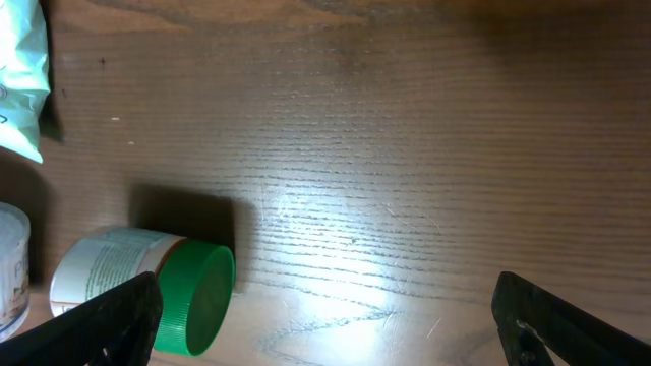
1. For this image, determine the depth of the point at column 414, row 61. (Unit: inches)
around 6.9 in
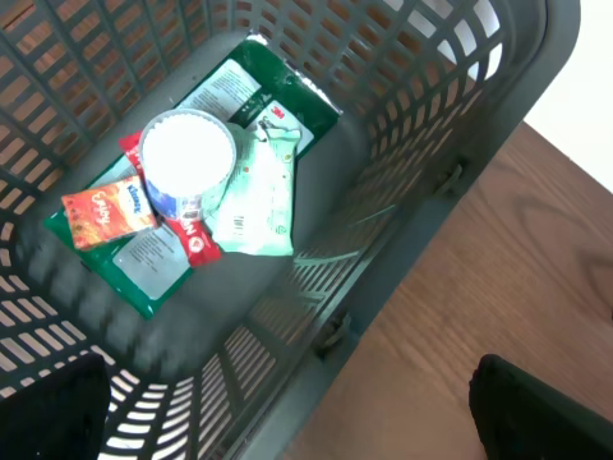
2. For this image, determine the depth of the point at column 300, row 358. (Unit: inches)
around 7.5 in
